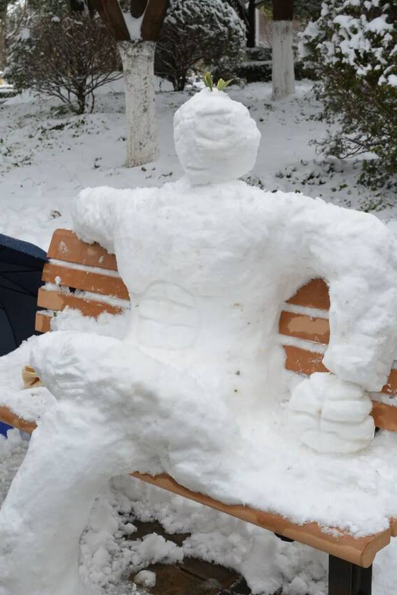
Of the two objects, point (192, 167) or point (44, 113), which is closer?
point (192, 167)

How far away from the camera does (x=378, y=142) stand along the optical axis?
23.1ft

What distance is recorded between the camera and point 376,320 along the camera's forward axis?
91.7 inches

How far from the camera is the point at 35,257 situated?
10.9ft

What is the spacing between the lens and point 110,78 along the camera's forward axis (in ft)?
45.9

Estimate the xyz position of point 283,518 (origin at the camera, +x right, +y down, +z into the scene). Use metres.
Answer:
(0.25, 0.64, 2.17)

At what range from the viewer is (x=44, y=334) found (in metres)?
2.46

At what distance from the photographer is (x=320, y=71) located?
24.1 feet

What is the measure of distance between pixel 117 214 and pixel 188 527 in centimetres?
132

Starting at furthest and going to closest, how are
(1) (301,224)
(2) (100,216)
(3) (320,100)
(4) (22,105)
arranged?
(4) (22,105) → (3) (320,100) → (2) (100,216) → (1) (301,224)

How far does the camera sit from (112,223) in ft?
9.63

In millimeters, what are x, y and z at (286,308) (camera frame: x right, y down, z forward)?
(324, 41, 2742)

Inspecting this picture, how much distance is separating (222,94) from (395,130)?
4.28 meters

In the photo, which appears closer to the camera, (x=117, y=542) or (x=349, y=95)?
(x=117, y=542)

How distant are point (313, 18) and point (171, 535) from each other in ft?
24.6

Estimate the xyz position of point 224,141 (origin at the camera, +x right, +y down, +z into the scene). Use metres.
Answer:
(0.09, -0.55, 2.60)

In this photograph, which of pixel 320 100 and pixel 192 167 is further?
pixel 320 100

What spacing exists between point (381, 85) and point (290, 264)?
431 centimetres

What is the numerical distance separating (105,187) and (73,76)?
904cm

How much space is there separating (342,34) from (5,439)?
5.04m

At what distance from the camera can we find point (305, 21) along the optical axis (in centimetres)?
1715

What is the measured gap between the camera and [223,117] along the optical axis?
2577 millimetres

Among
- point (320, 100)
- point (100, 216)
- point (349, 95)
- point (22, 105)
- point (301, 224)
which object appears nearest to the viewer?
point (301, 224)
